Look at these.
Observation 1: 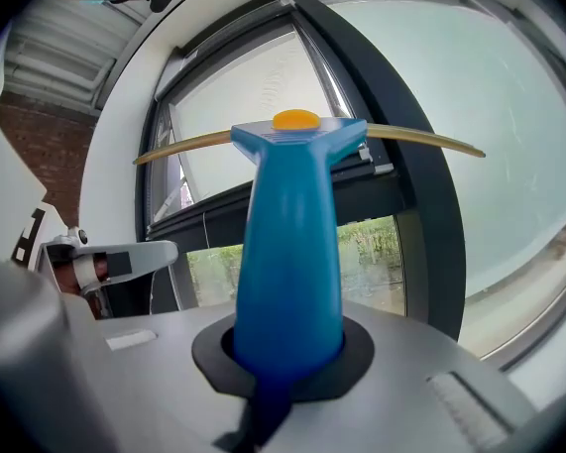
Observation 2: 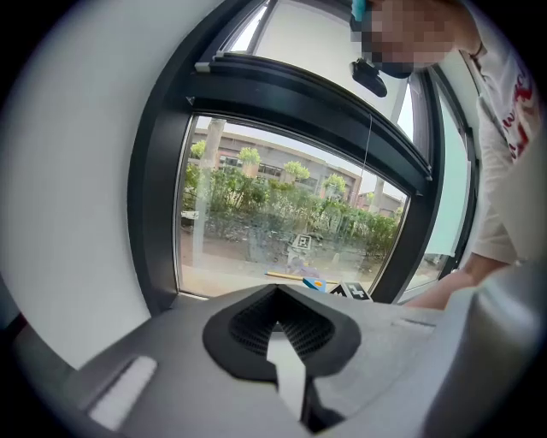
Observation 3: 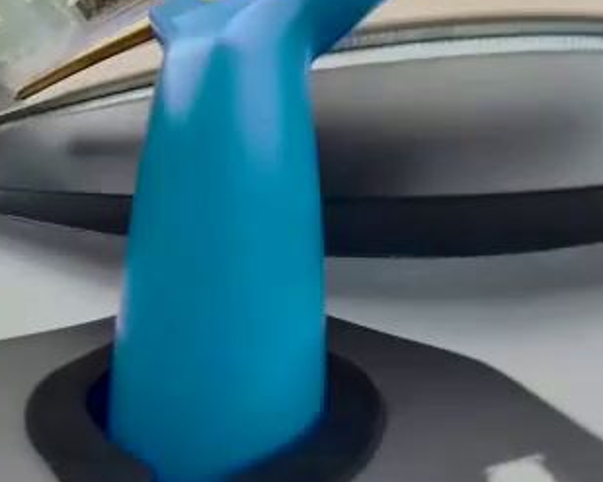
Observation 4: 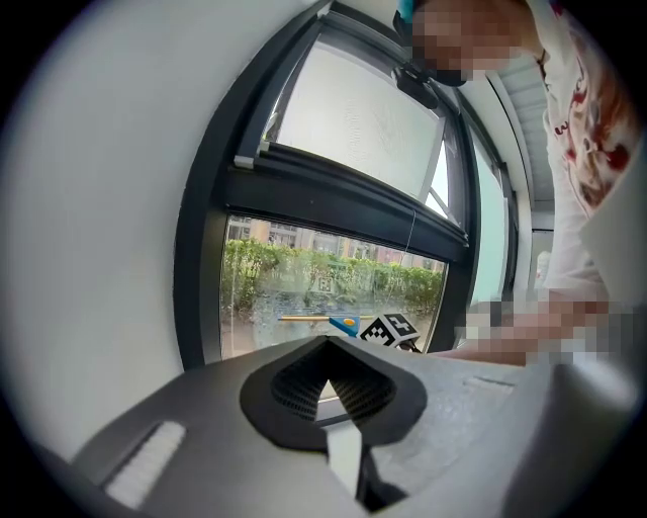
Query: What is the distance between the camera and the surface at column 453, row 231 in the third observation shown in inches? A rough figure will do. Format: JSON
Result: {"estimate_in": 4}
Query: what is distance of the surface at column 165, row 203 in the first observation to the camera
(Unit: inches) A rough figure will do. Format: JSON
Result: {"estimate_in": 24}
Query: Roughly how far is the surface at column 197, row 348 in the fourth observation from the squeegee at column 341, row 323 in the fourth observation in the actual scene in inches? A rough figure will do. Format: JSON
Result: {"estimate_in": 12}
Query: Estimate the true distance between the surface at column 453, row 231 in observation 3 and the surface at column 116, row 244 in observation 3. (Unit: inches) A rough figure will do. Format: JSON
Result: {"estimate_in": 7}
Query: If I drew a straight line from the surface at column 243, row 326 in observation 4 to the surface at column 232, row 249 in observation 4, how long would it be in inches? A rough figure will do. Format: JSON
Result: {"estimate_in": 8}
